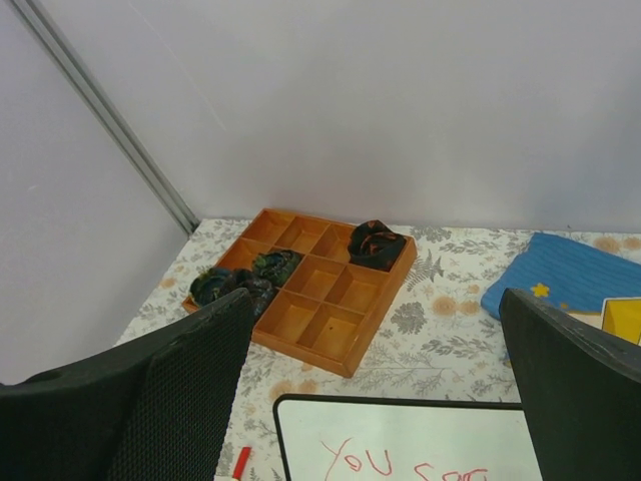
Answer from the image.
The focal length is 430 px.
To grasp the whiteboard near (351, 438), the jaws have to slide left.
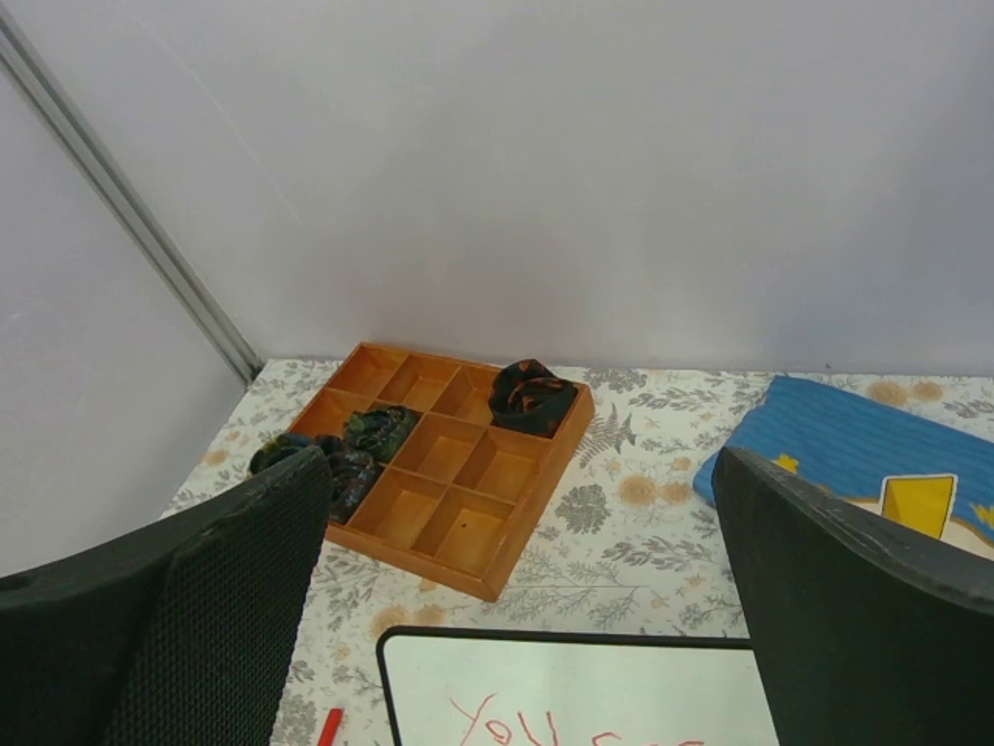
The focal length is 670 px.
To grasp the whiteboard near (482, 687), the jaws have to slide left.
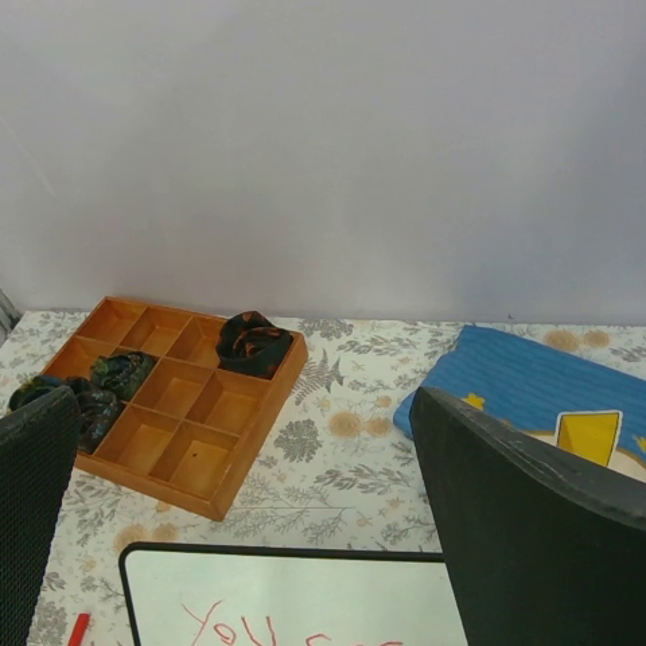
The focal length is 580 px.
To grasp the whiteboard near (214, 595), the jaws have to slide left.
